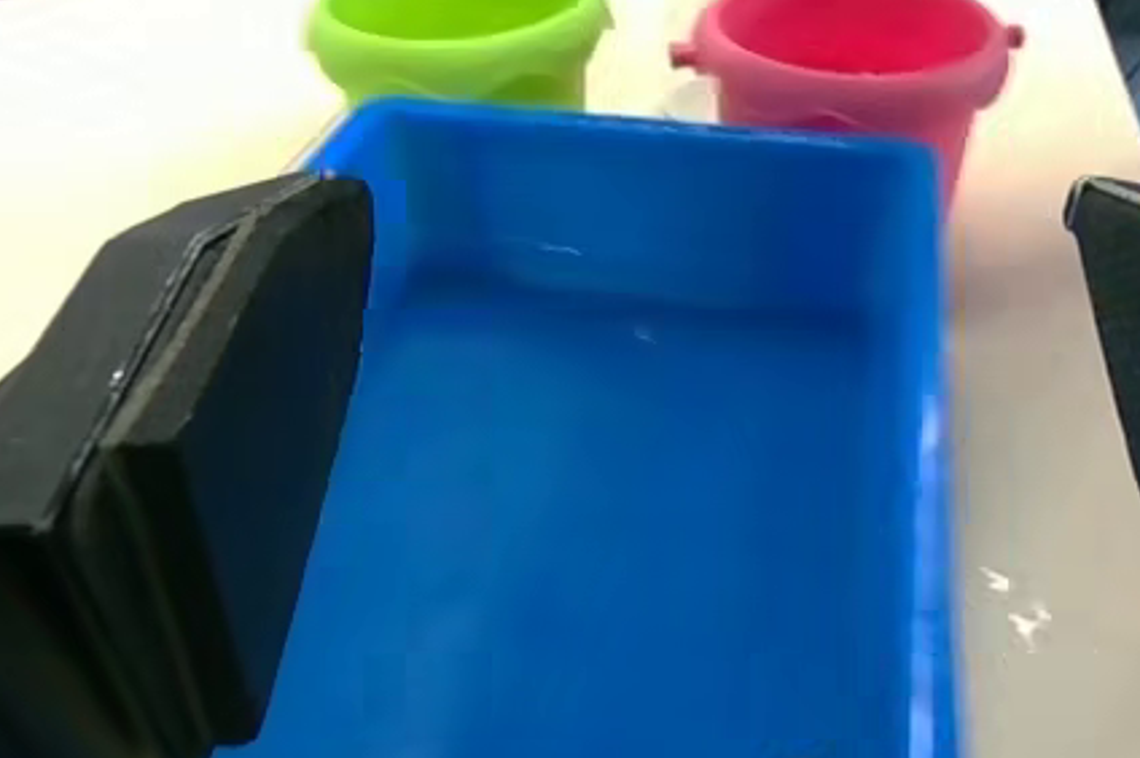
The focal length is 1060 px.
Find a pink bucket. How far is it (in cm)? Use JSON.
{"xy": [829, 49], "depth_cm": 42.3}
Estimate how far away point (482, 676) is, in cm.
24.2
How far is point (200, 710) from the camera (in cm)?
6.6
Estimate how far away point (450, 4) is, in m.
0.43
